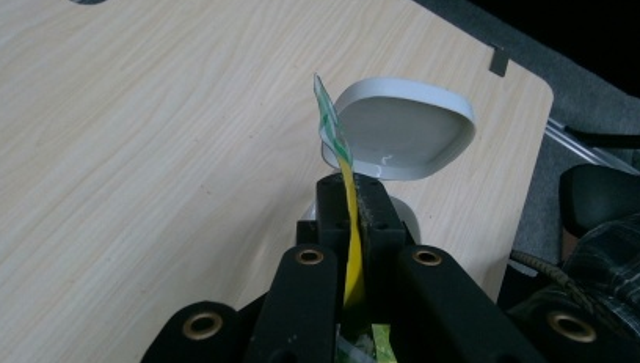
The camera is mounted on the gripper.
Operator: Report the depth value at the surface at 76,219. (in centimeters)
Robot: 27 cm.
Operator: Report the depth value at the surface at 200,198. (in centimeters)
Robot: 30 cm.
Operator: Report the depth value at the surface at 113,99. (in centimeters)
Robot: 31 cm.
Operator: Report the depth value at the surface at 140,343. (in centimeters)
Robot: 25 cm.
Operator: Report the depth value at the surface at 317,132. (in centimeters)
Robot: 34 cm.
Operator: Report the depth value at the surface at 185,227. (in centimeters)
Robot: 28 cm.
